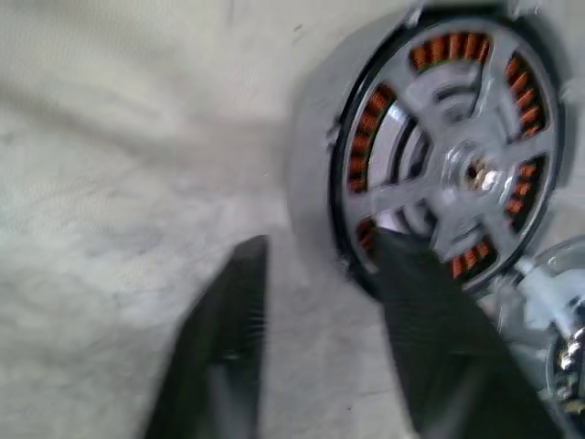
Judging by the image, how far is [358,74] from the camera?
10.2 cm

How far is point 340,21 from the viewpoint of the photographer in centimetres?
11.1

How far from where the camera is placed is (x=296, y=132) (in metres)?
0.115

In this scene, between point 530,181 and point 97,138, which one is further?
point 530,181

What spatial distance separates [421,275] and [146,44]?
8.9cm

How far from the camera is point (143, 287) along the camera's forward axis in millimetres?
111

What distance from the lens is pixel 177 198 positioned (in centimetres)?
10.8

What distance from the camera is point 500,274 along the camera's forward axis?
0.414 feet

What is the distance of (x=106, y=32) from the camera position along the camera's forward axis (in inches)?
3.58

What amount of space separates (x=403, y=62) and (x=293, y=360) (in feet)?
0.356

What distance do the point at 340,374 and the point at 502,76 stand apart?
0.122 metres

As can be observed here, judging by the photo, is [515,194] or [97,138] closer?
[97,138]

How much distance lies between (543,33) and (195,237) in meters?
0.134

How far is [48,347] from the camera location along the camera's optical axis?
105 millimetres

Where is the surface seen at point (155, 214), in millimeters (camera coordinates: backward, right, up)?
(-107, -39, 1)

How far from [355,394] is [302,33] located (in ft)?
0.456

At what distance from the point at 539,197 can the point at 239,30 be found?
0.113m

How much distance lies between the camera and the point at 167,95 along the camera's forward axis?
10.0cm

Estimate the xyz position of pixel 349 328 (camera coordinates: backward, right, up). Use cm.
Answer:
(-14.2, 2.4, -4.3)

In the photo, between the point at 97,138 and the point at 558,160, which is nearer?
the point at 97,138

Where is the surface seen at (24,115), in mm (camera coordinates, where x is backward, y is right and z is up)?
(-90, -66, 26)
